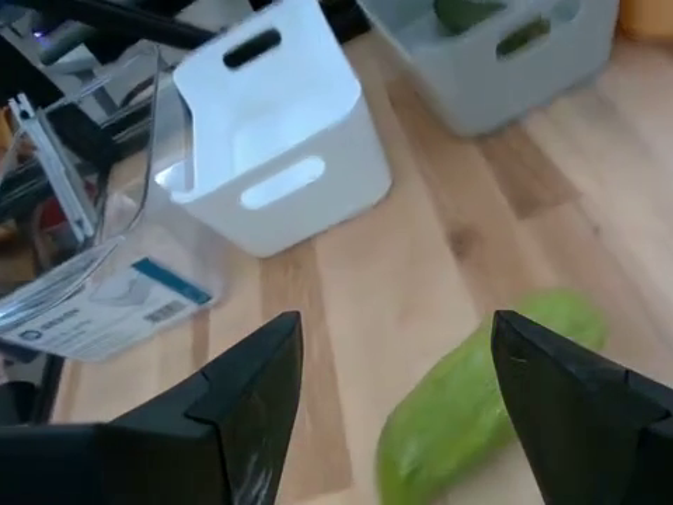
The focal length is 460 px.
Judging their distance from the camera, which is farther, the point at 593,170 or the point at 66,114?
the point at 66,114

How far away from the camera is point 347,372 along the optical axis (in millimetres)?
262

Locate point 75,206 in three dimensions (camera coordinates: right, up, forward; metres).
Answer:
(-0.257, 0.045, 0.456)

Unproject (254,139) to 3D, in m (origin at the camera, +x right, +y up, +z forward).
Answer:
(-0.077, 0.106, 0.432)

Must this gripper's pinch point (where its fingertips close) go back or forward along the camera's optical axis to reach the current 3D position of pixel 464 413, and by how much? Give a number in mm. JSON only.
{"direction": "forward", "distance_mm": 73}

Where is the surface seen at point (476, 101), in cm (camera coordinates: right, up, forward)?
(8.9, 9.6, 28.5)

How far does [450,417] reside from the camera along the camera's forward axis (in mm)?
183

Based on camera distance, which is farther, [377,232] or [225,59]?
[225,59]

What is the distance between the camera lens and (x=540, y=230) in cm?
25.7

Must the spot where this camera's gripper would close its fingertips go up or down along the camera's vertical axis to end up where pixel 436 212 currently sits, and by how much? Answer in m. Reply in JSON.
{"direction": "up", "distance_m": 0.046}

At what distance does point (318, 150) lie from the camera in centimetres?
27.1

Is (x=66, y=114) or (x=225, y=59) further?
(x=66, y=114)

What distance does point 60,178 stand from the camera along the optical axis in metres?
0.449

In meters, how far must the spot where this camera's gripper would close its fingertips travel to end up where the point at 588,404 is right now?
0.048

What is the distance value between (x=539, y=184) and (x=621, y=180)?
0.045m

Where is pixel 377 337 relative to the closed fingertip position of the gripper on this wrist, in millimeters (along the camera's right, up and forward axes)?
(9, -31, 158)

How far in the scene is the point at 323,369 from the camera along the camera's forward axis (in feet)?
0.886

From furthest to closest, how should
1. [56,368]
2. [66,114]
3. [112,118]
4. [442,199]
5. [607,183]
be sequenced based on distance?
[112,118] > [66,114] > [56,368] > [442,199] > [607,183]

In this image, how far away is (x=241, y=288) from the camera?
1.105 ft

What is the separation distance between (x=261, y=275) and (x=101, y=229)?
0.224 metres

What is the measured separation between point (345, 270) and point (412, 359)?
3.23 inches

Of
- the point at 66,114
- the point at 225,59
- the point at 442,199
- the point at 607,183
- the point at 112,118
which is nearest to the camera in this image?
the point at 607,183

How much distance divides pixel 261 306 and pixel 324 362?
7.1 cm

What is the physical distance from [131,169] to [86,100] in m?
0.080

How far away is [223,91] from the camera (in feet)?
1.387

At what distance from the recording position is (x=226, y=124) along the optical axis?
43.6 centimetres

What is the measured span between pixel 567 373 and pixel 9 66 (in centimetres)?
53.2
